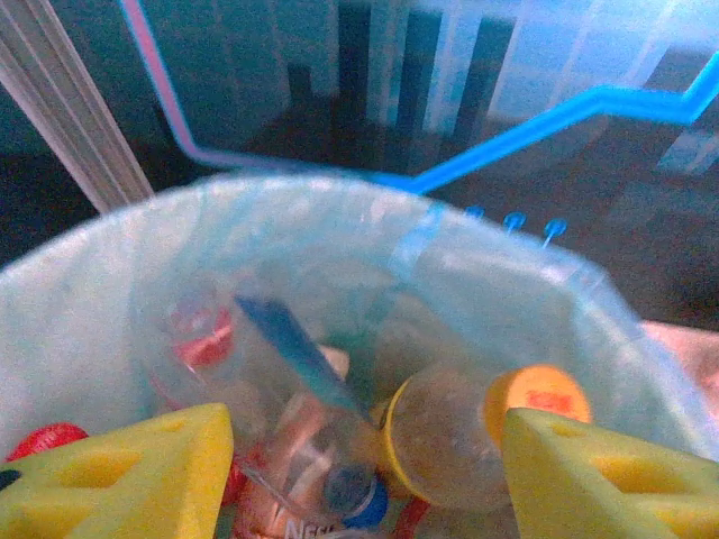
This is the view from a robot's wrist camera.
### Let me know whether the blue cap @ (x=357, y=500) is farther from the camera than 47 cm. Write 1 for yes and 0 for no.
0

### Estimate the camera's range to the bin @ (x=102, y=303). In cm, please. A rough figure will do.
18 cm

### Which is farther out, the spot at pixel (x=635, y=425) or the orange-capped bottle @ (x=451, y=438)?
the orange-capped bottle @ (x=451, y=438)

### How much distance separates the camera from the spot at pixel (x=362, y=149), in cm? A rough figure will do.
35 cm

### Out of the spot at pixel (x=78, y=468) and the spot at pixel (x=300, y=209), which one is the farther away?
the spot at pixel (x=300, y=209)

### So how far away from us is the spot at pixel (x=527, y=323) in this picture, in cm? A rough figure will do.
17 cm

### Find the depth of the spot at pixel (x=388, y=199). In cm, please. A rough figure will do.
17 cm

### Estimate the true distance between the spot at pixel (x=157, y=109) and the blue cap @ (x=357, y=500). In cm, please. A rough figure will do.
33 cm

